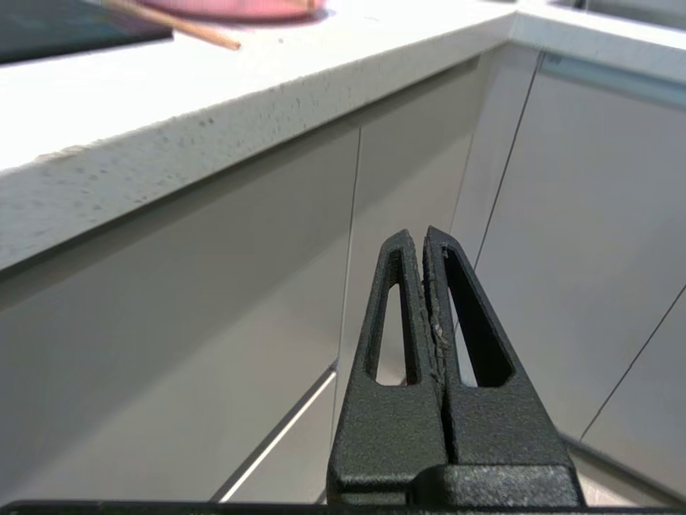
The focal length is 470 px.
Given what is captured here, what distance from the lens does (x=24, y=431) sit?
0.780 ft

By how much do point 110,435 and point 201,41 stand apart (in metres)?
0.257

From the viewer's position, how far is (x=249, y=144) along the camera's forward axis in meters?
0.257

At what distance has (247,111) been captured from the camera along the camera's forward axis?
0.813 ft

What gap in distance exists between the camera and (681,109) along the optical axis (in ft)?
1.834

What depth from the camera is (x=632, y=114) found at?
595mm

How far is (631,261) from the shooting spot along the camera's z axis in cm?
68.6

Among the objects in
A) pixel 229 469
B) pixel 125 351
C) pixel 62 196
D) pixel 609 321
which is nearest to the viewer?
pixel 62 196

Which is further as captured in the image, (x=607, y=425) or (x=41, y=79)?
(x=607, y=425)

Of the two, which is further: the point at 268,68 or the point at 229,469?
the point at 229,469

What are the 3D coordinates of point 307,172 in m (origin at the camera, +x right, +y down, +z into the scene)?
(-0.027, -0.066, 0.363)

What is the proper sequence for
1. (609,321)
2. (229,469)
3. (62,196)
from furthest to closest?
(609,321) → (229,469) → (62,196)

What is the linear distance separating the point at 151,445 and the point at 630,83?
67.3cm

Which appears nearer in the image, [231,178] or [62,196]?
[62,196]

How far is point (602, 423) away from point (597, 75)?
25.58 inches

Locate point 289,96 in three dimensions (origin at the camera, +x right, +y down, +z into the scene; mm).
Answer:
(-31, -94, 275)

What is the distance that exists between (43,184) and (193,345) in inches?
6.89

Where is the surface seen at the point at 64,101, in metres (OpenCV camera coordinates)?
(-0.121, -0.068, 0.210)

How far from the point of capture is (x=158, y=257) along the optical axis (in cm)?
26.8

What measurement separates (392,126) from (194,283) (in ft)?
0.858

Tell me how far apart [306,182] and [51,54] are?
174 millimetres

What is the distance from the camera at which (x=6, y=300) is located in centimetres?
20.3

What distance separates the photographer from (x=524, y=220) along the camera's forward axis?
0.757m
